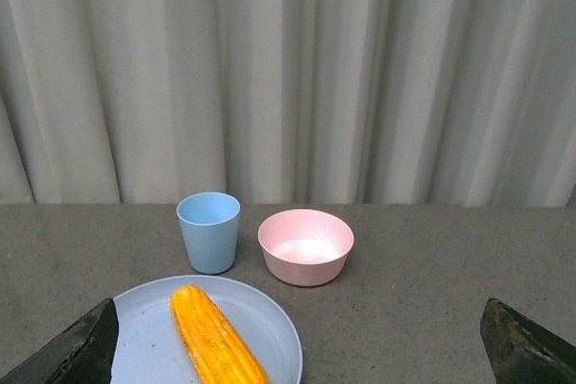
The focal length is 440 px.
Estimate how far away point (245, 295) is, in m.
0.494
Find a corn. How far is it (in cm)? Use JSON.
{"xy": [219, 352], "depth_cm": 38.8}
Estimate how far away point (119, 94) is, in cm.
64.3
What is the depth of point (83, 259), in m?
0.593
